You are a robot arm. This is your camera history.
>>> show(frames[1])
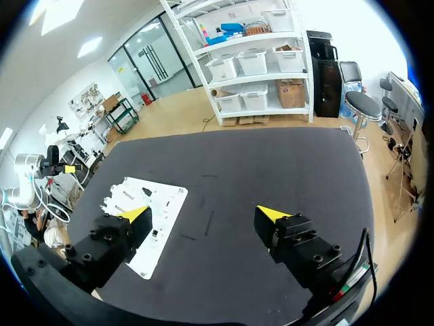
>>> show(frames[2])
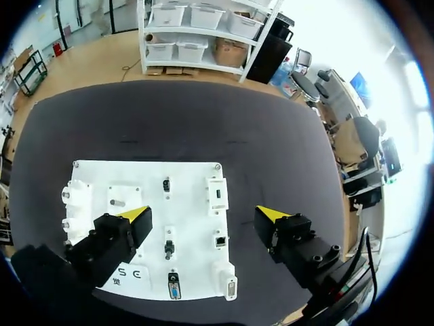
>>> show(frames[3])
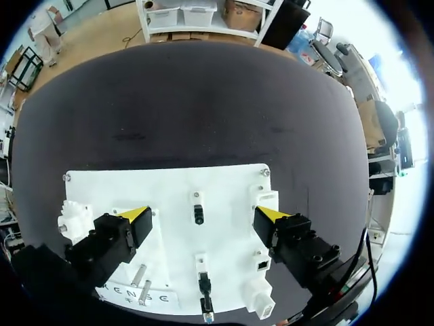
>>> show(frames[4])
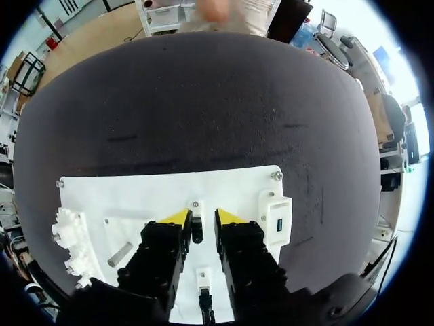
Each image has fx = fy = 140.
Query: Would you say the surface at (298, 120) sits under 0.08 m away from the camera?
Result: no
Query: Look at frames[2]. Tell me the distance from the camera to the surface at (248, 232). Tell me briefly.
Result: Roughly 0.230 m.
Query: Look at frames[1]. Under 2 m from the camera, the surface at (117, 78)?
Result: no
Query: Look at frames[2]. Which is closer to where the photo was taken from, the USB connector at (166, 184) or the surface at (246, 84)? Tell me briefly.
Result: The USB connector at (166, 184).
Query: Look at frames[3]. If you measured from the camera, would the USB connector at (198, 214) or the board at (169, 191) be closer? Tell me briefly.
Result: Should be the USB connector.
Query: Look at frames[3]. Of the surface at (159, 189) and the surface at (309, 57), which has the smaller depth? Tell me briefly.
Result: Closer: the surface at (159, 189)
